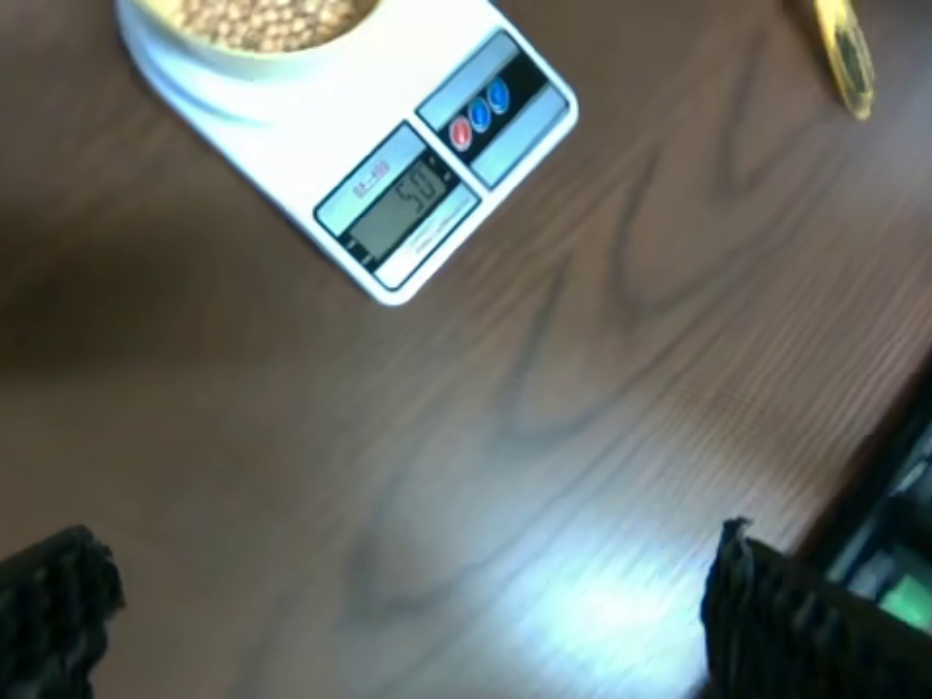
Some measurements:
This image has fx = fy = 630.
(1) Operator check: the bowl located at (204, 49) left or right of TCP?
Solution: Left.
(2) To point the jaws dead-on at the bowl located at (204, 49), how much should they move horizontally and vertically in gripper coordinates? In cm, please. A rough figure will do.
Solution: Left 8 cm, then up 7 cm.
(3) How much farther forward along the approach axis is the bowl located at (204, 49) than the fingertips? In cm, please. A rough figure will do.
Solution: About 20 cm.
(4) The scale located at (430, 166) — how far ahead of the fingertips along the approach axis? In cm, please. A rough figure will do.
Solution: About 25 cm.
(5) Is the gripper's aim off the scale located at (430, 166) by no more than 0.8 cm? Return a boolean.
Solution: False
